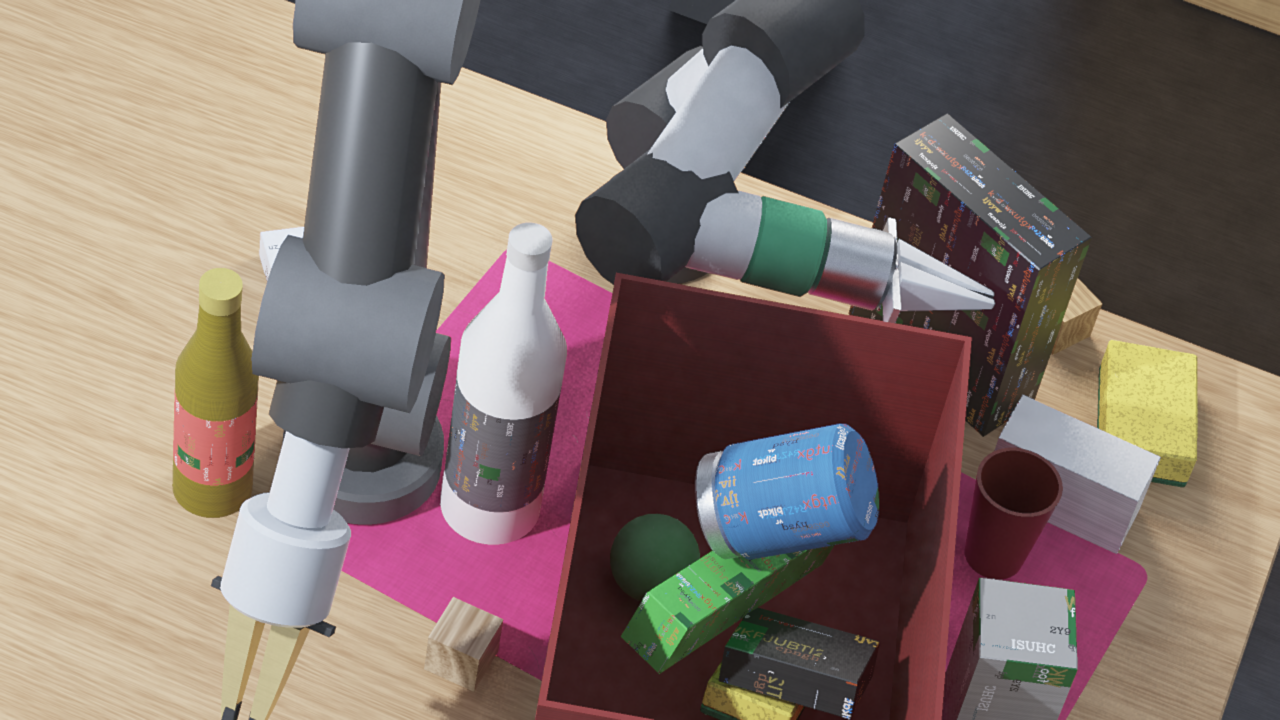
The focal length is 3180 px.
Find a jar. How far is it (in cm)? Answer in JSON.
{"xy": [787, 493], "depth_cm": 214.9}
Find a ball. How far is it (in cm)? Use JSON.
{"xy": [651, 553], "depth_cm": 232.1}
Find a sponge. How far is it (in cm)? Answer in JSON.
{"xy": [1151, 405], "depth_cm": 251.5}
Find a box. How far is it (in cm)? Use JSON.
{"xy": [799, 662], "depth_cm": 219.9}
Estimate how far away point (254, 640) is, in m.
2.084
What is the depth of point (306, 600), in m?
2.039
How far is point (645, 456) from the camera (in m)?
2.429
